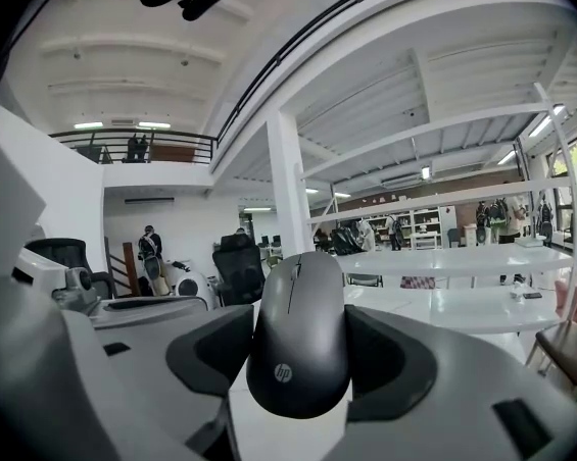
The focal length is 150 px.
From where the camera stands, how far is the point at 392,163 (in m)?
1.204

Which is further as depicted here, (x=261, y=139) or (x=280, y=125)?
(x=261, y=139)

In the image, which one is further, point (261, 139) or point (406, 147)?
point (261, 139)

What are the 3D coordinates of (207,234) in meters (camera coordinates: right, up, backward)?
(-2.230, -0.098, -4.038)

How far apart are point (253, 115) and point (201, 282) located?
1977 mm

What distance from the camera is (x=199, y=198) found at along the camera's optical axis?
3933 millimetres

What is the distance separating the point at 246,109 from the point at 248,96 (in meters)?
0.925

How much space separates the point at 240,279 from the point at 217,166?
2.435 metres

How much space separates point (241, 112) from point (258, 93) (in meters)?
0.435

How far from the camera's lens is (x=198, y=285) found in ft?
3.943

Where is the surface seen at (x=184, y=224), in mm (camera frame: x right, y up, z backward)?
(-2710, 145, -3638)

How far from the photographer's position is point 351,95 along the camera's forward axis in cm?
137.6

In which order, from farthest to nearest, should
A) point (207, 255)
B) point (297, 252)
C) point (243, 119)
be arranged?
point (207, 255), point (243, 119), point (297, 252)

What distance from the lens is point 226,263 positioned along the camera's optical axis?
147.1 cm

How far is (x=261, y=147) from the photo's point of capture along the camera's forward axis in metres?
2.132

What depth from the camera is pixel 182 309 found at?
0.101 metres

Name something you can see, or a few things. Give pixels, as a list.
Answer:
- grey mouse (298, 338)

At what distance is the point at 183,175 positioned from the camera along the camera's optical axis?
2.784 metres
